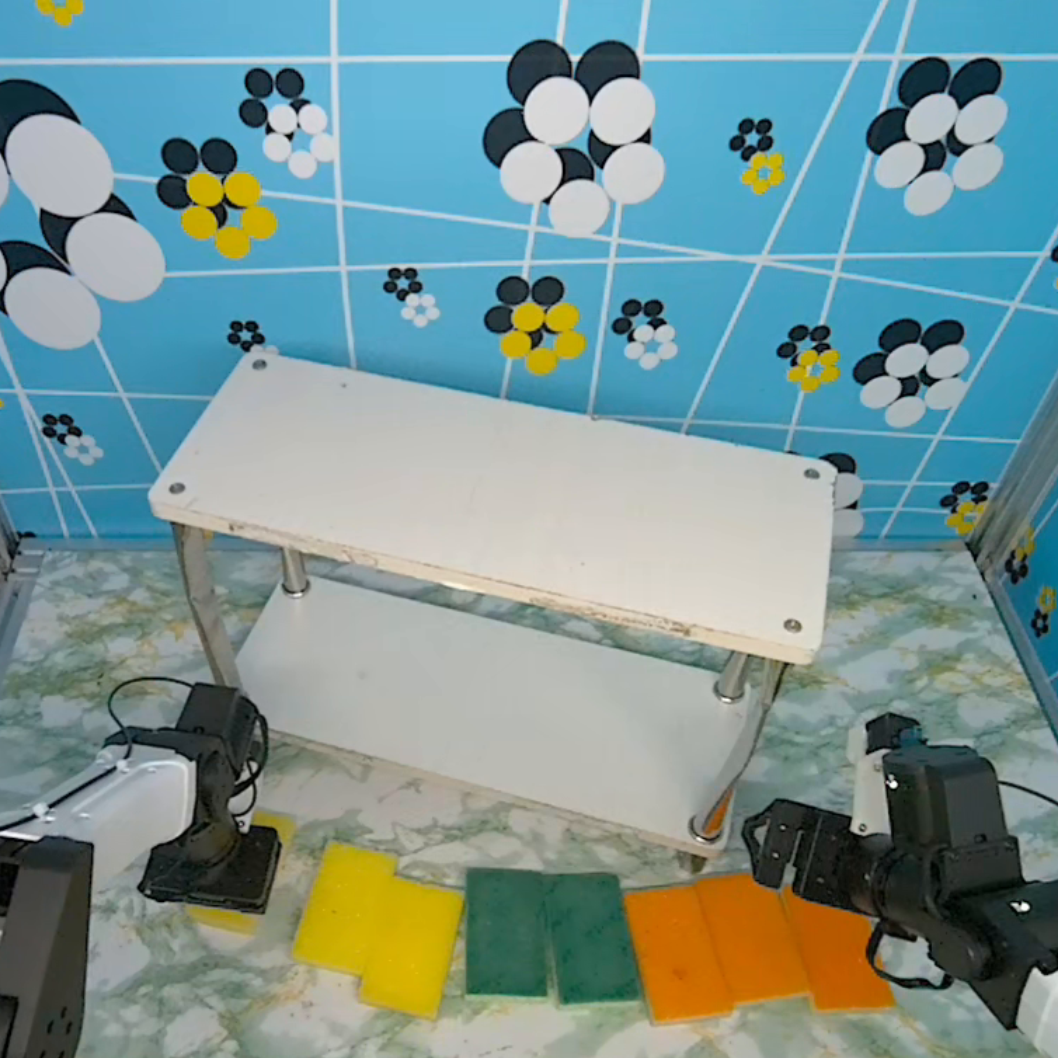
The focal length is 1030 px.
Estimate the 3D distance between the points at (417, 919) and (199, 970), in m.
0.196
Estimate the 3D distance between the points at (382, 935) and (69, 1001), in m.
0.439
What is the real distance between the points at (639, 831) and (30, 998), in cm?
57.9
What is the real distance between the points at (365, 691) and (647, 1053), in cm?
41.4
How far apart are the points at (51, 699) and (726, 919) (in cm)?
71.2
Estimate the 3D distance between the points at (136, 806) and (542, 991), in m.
0.423
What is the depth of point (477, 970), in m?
0.886
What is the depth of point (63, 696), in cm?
109.5
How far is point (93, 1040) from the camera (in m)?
0.872
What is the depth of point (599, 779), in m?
0.958
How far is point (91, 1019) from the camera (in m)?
0.874
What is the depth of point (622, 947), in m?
0.900
